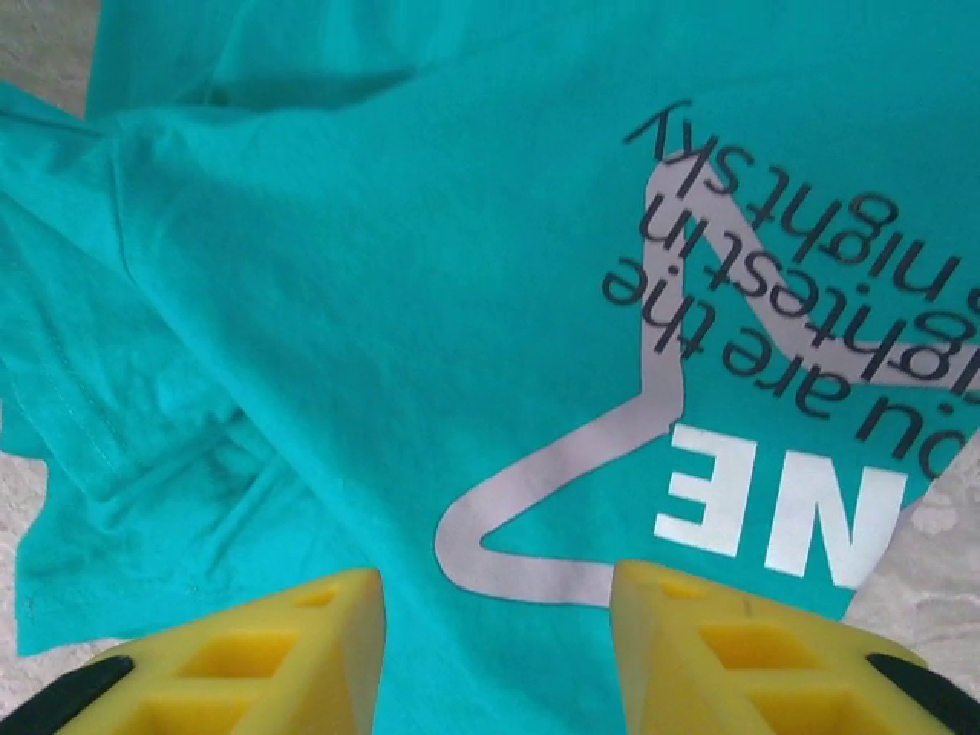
[request] Quick one: fingertip distance to the t-shirt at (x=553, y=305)?
[reply] 10.3 cm away.
